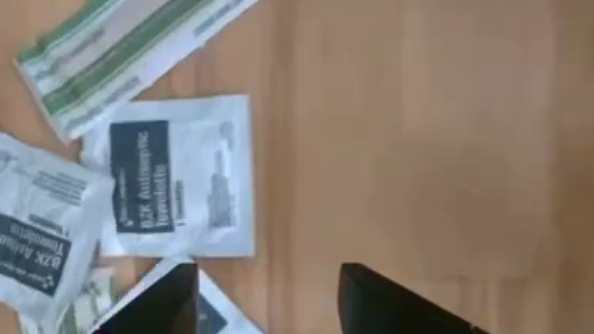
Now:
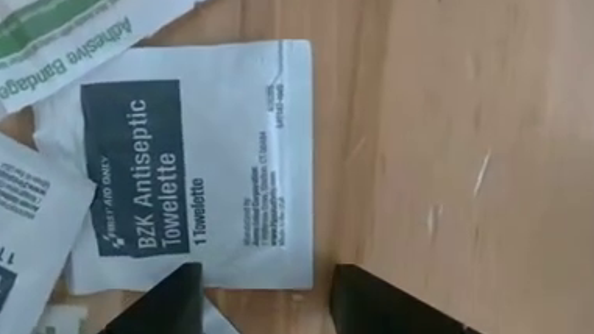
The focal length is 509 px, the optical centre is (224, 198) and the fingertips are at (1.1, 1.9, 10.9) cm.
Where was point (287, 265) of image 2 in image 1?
[238, 239]
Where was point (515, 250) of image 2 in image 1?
[393, 217]
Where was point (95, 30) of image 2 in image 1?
[118, 84]
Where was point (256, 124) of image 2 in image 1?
[214, 147]
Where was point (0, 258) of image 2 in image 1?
[61, 232]
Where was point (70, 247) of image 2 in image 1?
[101, 225]
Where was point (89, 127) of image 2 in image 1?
[113, 148]
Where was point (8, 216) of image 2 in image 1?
[64, 205]
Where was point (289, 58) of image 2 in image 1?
[235, 106]
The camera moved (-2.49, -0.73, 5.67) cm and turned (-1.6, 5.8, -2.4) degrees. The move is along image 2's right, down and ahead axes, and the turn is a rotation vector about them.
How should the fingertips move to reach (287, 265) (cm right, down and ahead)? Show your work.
In image 1: (238, 239)
Lens distortion: small
Without the rotation = (238, 239) rotated by (1.6, -5.8, 2.4) degrees = (185, 224)
Parallax in x = 185 - 287 = -102 px
Pixels from centre = 185 - 224 = -39 px
Depth = (focal length * move right - pixels from centre * move ahead) / parallax = (509 * (-2.49) - (-39) * 5.67) / (-102) = (-1267.41 - (-221.13)) / (-102) = -1046.28 / (-102) = 10.3 cm
Right of the camera = (x - centre x) * depth / focal length = (287 - 224) * 10.3 / 509 = 1.3 cm
Down from the camera = (y - centre y) * depth / focal length = (265 - 198) * 10.3 / 509 = 1.4 cm
Offset = (right, down, depth) - fingertips = (1.3, 1.4, 10.3) - (1.1, 1.9, 10.9) = (0.2, -0.5, -0.6) cm
If I closed now, would that point be between the fingertips? yes
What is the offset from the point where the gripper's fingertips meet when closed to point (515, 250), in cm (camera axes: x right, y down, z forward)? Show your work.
In image 1: (393, 217)
Lens distortion: small
Without the rotation = (393, 217) rotated by (1.6, -5.8, 2.4) degrees = (337, 208)
Parallax in x = 337 - 515 = -178 px
Pixels from centre = 337 - 224 = 113 px
Depth = (focal length * move right - pixels from centre * move ahead) / parallax = (509 * (-2.49) - 113 * 5.67) / (-178) = (-1267.41 - 640.71) / (-178) = -1908.12 / (-178) = 10.7 cm
Right of the camera = (x - centre x) * depth / focal length = (515 - 224) * 10.7 / 509 = 6.1 cm
Down from the camera = (y - centre y) * depth / focal length = (250 - 198) * 10.7 / 509 = 1.1 cm
Offset = (right, down, depth) - fingertips = (6.1, 1.1, 10.7) - (1.1, 1.9, 10.9) = (5.0, -0.8, -0.2) cm
If I closed now, would that point be between the fingertips? no
